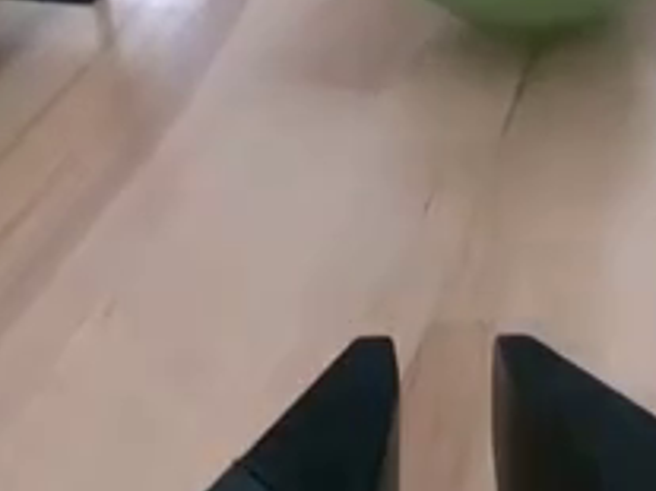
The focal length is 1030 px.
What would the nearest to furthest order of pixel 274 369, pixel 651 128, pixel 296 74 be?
pixel 274 369, pixel 651 128, pixel 296 74

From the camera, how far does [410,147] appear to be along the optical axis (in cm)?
34.3

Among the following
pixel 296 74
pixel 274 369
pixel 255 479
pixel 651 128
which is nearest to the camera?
pixel 255 479

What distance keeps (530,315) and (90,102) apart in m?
0.19

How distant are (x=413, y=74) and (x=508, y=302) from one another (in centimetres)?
12.5

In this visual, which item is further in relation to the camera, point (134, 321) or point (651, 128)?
point (651, 128)

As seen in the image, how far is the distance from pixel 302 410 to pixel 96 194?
0.26 meters

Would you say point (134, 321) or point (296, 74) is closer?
point (134, 321)

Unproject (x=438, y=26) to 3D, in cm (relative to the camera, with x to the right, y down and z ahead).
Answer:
(4.4, -8.7, 40.5)

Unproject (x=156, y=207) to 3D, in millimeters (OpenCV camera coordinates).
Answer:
(-54, -12, 328)

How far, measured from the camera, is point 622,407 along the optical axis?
0.09 m

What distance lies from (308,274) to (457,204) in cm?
5.4

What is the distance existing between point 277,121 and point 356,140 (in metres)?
0.03

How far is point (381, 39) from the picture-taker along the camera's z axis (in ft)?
1.32

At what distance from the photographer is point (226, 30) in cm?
41.5

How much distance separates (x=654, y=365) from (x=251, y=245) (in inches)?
4.77

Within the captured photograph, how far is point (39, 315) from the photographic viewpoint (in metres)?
0.29

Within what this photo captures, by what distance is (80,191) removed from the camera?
0.34m

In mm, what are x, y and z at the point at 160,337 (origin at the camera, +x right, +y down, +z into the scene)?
(-46, 25, 284)

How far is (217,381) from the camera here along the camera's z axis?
0.885ft

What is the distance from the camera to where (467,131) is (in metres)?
0.35

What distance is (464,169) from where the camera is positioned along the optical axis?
1.087 ft
